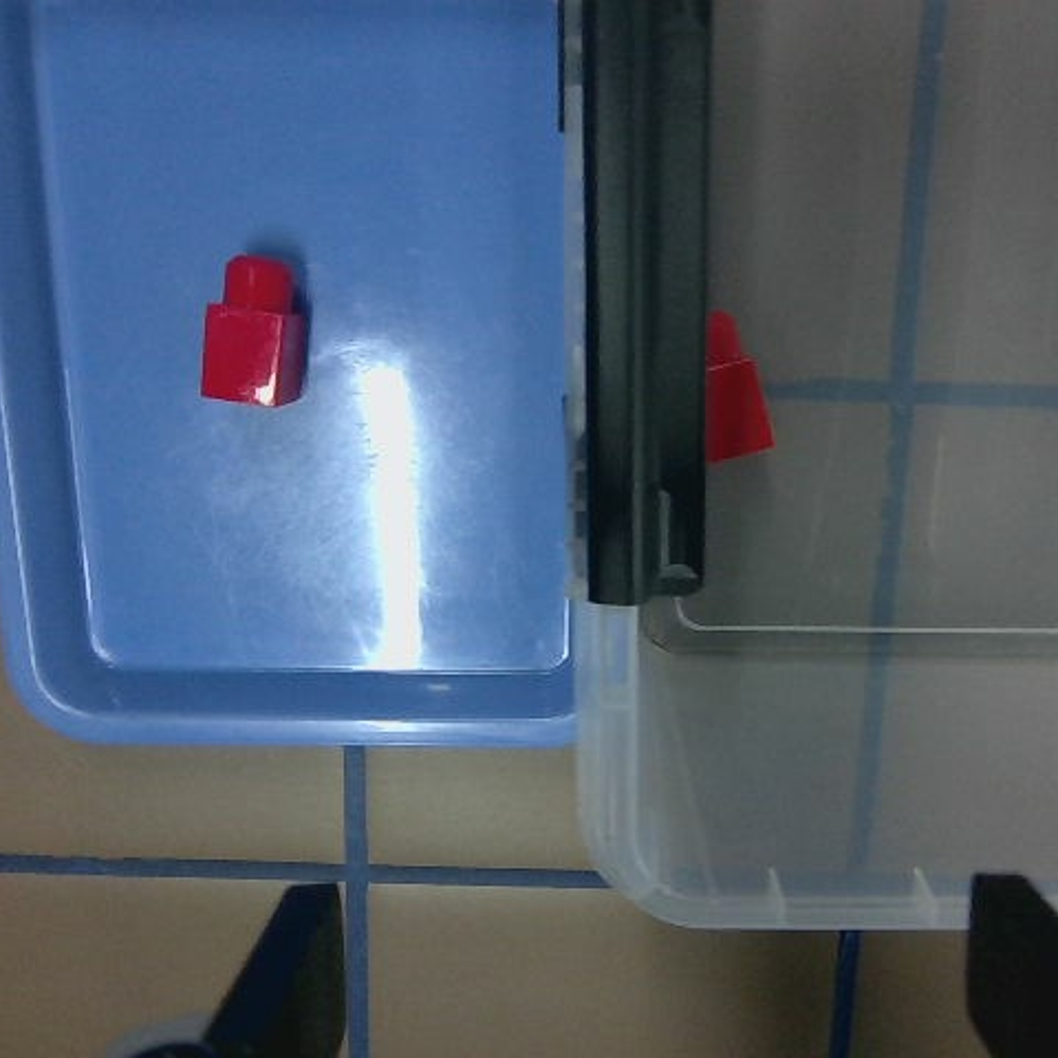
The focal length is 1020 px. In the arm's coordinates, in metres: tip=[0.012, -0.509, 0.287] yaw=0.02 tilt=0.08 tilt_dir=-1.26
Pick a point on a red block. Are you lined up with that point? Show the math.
Red block: at (252, 340)
Spot straight below the gripper: (606, 650)
Offset right in the picture ≈ -0.132 m
Offset up in the picture ≈ 0.088 m
Picture right, in the arm's axes = (cos(yaw), sin(yaw)) = (cos(0.02), sin(0.02)) = (1.000, 0.020)
Picture up, in the arm's axes = (-sin(yaw), cos(yaw)) = (-0.020, 1.000)
Move = offset right × picture right + offset up × picture up = -0.132 × (1.000, 0.020) + 0.088 × (-0.020, 1.000) = (-0.134, 0.085) m
Goal = tip + move = (0.012, -0.509) + (-0.134, 0.085) = (-0.122, -0.424) m
Length of the move = √((-0.134)² + 0.085²) = 0.159 m
Lined up (within 0.02 m)? 0.159 ≥ 0.02, so no
